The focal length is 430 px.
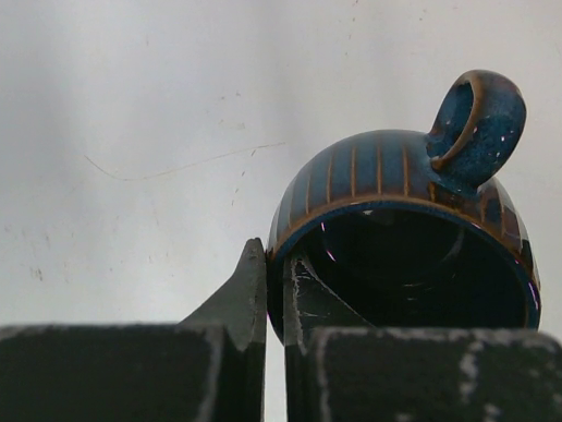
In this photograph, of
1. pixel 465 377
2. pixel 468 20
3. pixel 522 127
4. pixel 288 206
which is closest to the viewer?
pixel 465 377

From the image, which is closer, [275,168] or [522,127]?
[522,127]

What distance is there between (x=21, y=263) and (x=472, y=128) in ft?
1.198

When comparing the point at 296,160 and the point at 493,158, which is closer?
the point at 493,158

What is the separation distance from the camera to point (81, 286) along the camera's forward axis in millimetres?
356

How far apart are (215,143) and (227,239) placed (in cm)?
8.2

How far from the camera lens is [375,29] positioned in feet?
1.183

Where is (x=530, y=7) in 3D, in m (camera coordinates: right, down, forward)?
(0.223, -0.181, 0.370)

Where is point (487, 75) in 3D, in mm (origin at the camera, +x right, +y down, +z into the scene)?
(55, -36, 112)

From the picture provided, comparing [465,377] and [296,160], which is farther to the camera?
[296,160]

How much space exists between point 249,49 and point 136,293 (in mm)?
226

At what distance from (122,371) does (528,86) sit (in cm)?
43.3

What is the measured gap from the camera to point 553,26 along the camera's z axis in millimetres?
373

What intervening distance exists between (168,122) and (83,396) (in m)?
0.342

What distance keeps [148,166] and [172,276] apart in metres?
0.095

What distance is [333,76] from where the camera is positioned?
361mm

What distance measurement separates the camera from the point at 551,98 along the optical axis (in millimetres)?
378

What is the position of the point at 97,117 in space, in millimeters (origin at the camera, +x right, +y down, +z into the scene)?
(-151, -77, 348)

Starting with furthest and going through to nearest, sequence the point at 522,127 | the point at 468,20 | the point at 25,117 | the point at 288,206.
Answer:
the point at 468,20, the point at 25,117, the point at 288,206, the point at 522,127

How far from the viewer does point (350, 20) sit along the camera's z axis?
1.176ft

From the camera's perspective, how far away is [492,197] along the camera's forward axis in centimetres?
12.0

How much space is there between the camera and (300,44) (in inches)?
14.04

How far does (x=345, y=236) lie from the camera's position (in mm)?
162
